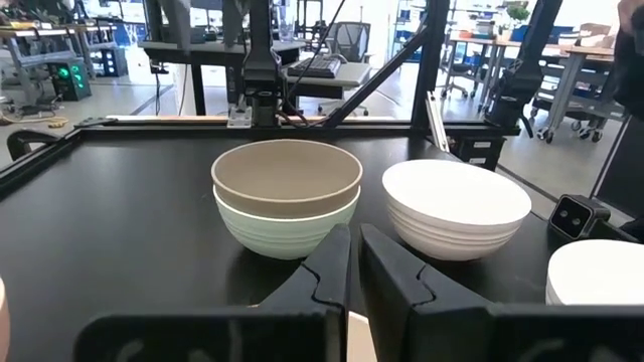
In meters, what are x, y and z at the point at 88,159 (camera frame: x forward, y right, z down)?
(0.564, -0.414, -0.044)

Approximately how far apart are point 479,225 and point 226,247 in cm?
26.2

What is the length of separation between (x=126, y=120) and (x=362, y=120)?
21.47 inches

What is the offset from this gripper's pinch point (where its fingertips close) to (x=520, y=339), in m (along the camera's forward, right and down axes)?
(-0.074, 0.012, -0.002)

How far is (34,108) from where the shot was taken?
3.92m

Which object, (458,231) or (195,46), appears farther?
(195,46)

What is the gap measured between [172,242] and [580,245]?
1.295ft

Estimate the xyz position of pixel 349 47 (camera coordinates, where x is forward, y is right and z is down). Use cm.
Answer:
(427.0, 32.9, -179.5)

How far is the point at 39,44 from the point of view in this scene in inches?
161.08

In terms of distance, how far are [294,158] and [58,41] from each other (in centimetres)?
557.5

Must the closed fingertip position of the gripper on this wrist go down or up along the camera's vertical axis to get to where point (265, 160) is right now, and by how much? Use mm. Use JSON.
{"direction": "up", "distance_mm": 47}

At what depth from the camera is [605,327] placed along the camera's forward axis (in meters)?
0.04

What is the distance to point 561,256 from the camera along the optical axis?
250 millimetres

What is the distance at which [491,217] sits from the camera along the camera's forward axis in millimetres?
368

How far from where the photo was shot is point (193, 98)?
167.9cm

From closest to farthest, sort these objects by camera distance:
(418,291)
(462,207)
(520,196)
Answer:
(418,291)
(520,196)
(462,207)

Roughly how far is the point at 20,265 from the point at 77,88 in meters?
5.22

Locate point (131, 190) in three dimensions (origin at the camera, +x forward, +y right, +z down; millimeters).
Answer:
(473, -283, 9)

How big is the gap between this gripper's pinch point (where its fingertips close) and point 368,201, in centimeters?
36.9

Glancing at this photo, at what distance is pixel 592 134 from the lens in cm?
383.5

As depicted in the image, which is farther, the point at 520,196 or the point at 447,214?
the point at 447,214

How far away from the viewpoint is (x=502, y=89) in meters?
0.80

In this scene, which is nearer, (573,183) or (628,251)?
(628,251)

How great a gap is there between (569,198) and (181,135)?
686 mm

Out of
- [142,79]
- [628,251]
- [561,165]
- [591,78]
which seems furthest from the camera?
[142,79]

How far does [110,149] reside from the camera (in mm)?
612

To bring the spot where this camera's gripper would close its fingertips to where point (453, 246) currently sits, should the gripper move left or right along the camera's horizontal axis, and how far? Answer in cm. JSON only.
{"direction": "right", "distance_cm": 11.4}
